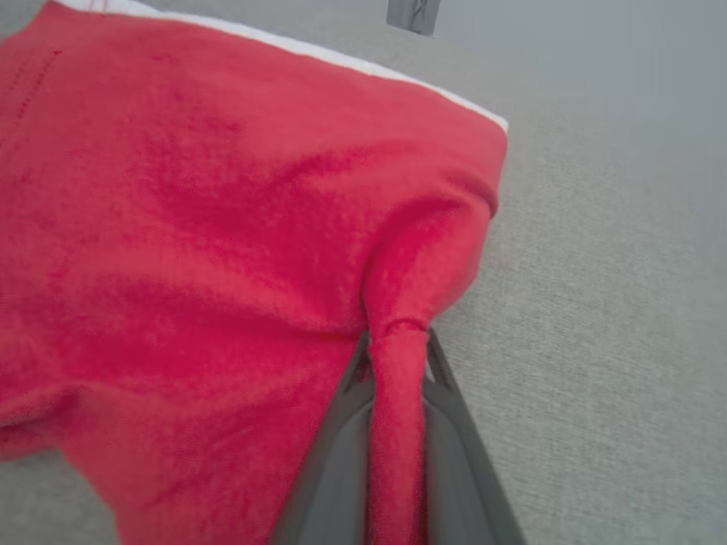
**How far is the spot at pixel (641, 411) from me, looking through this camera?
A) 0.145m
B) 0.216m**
A) 0.145m

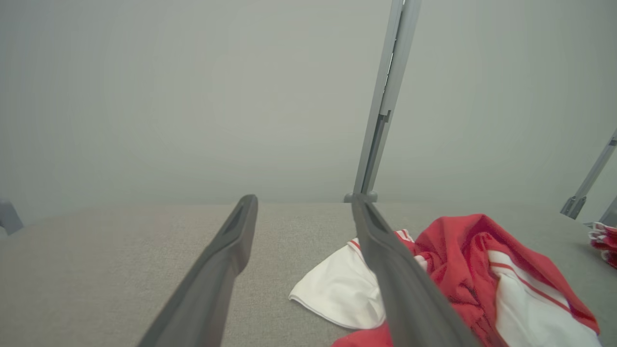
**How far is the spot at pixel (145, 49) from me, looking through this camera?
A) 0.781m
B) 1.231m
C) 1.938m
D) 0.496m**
D) 0.496m

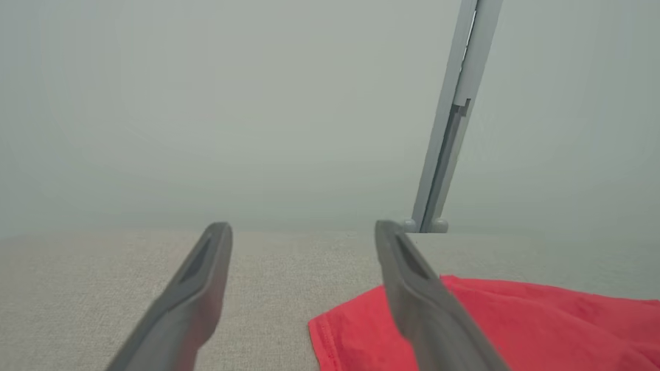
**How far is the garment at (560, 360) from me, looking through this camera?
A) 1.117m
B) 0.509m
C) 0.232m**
C) 0.232m

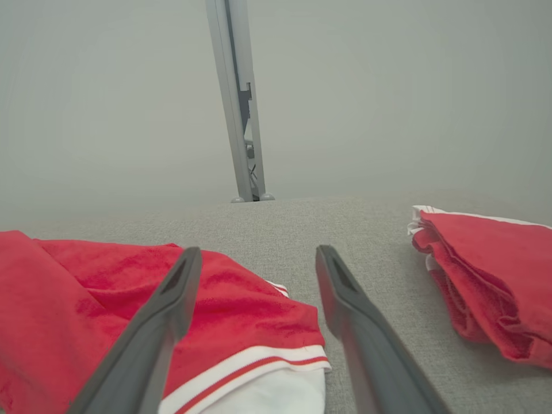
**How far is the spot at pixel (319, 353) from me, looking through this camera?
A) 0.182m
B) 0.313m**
A) 0.182m

